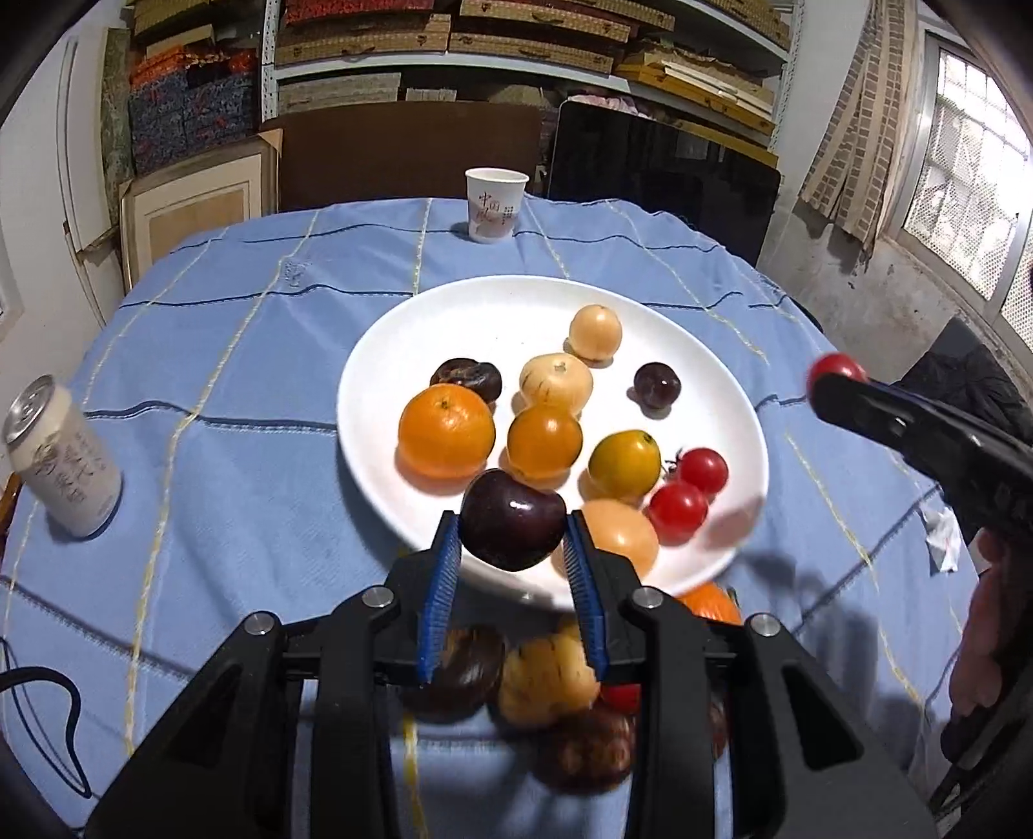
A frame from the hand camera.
(1) Quick check: width of the dark plum (millimetres)?
Solution: Maybe 31 mm.
(2) closest to cam between the white plate and the yellow-green fruit?
Solution: The yellow-green fruit is in front.
(3) Which has the larger depth value, the paper cup or the blue tablecloth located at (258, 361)?
Solution: Looks like the paper cup.
